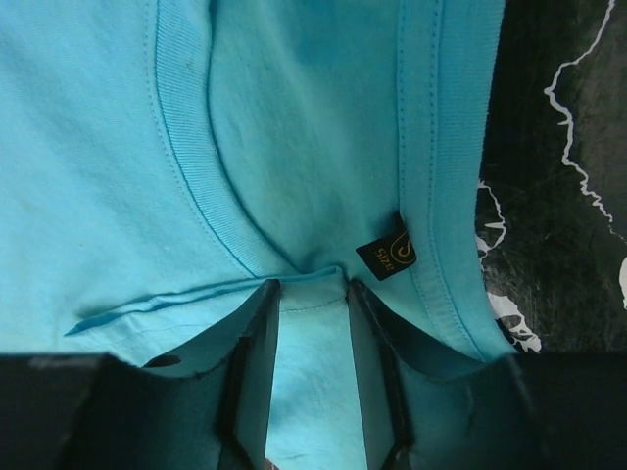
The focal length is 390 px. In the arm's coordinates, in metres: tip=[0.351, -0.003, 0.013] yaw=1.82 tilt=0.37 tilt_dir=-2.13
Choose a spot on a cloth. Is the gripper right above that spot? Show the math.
Cloth: at (201, 149)
Spot straight below the gripper: (312, 289)
Gap right in the image ≈ -0.038 m
Gap up in the image ≈ 0.054 m
Image right, in the arm's axes = (cos(yaw), sin(yaw)) = (cos(1.82), sin(1.82)) = (-0.247, 0.969)
Image up, in the arm's axes = (-sin(yaw), cos(yaw)) = (-0.969, -0.247)
Move = gap right · image right + gap up · image up = -0.038 · (-0.247, 0.969) + 0.054 · (-0.969, -0.247) = (-0.043, -0.050) m
Target = tip + move = (0.351, -0.003) + (-0.043, -0.050) = (0.308, -0.053) m
Distance to move = √((-0.043)² + (-0.050)²) = 0.066 m
Lined up (within 0.02 m)? 0.066 ≥ 0.02, so no
